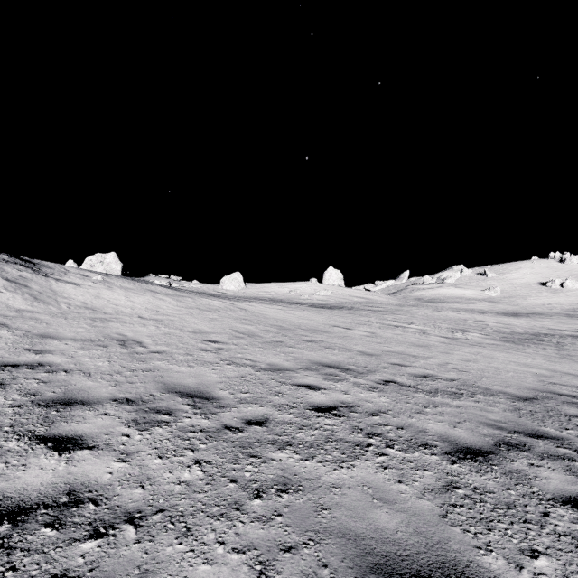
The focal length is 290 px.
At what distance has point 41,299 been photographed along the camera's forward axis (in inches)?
421

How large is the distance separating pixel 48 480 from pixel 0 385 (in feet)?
9.38

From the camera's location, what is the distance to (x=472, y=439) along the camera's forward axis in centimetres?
449

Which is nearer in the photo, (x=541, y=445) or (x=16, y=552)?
(x=16, y=552)

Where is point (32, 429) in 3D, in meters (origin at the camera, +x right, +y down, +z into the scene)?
(-3.08, 1.69, 3.47)

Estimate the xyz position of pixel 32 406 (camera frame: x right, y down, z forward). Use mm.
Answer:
(-3542, 1625, 3984)

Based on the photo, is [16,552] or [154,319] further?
[154,319]

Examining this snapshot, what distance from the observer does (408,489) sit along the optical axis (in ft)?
10.3

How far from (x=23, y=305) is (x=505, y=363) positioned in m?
17.4

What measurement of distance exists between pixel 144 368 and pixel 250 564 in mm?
4826

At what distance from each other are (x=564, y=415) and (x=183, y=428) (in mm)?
7484

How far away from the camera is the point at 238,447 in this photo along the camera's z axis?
12.0ft

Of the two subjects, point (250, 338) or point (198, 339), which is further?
point (250, 338)

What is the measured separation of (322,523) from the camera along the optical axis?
2559 mm

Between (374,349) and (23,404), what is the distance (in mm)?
9836

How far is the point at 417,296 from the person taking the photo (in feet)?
251

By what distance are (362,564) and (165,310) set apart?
12.6 metres

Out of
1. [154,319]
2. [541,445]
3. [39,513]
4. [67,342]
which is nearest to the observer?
[39,513]

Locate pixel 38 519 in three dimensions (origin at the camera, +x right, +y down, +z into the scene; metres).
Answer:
(-2.01, 1.85, 2.31)

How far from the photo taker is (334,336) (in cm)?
1265

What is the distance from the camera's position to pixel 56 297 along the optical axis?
456 inches

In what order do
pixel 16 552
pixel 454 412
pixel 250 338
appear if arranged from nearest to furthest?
pixel 16 552, pixel 454 412, pixel 250 338

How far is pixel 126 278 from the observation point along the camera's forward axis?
19.5 metres
